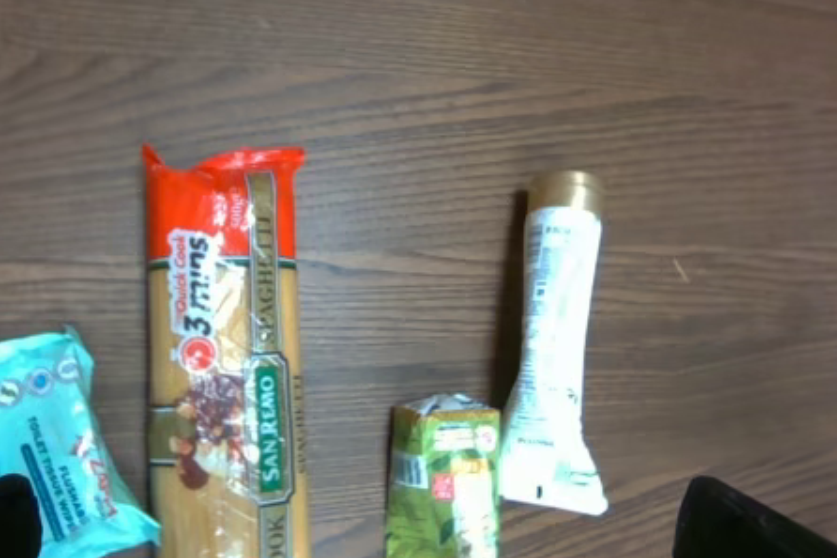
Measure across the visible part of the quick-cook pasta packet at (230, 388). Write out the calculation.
Real span ≈ 7.9 cm
Edge pixels: (151, 390), (301, 387)
Span in pixels = √((301 - 151)² + (390 - 387)²) = 150 px
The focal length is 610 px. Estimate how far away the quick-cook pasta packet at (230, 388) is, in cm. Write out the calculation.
Depth = focal length · real span / span in pixels = 610 · 7.9 / 150 = 32.1 cm
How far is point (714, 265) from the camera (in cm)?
46.2
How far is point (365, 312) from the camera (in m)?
0.383
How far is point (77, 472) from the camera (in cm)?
29.6
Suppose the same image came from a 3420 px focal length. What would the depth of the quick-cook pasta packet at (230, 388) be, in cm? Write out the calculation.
Depth = focal length · real span / span in pixels = 3420 · 7.9 / 150 = 180.1 cm
